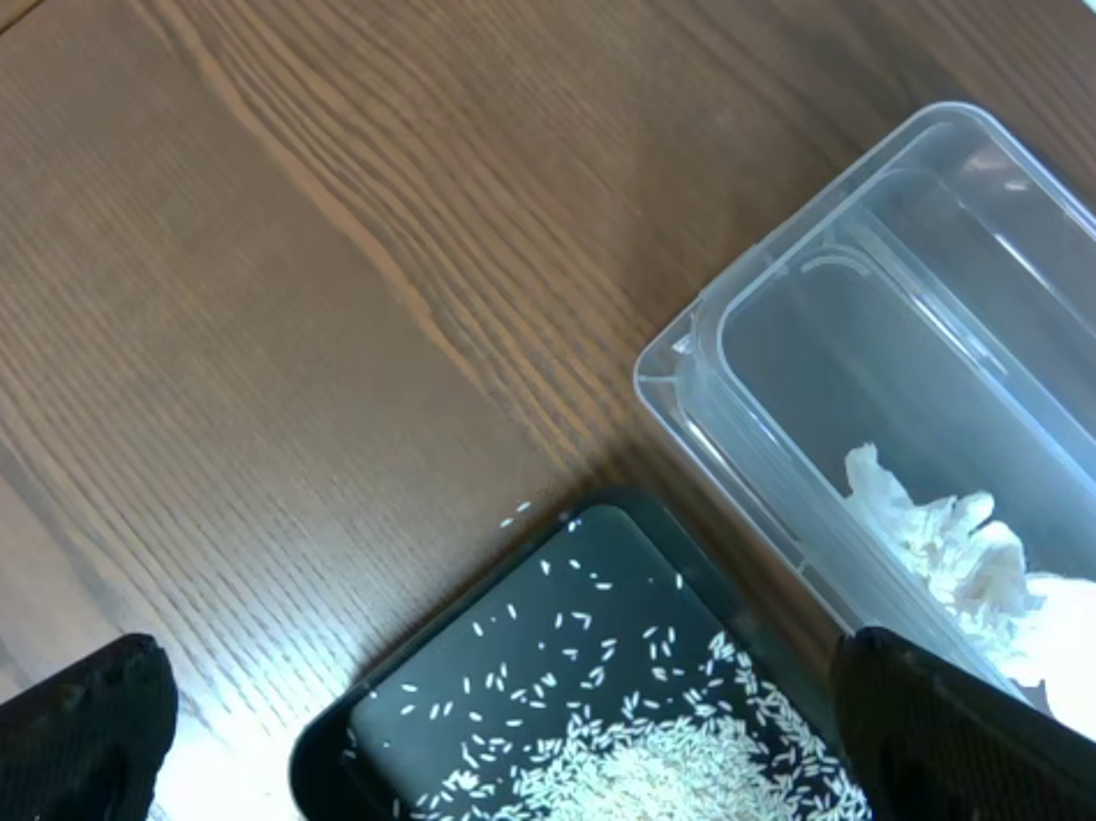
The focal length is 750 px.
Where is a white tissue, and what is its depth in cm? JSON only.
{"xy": [1050, 625], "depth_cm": 29.7}
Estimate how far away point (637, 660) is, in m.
0.335
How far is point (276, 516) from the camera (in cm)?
34.9
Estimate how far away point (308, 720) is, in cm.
33.7
